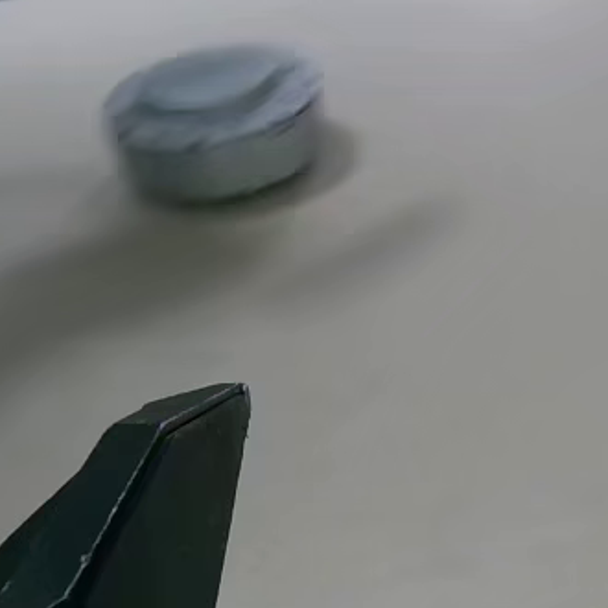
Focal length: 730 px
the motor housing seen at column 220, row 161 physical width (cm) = 8.3
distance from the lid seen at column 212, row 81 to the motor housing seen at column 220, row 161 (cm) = 3.9
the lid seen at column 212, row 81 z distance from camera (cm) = 29.5
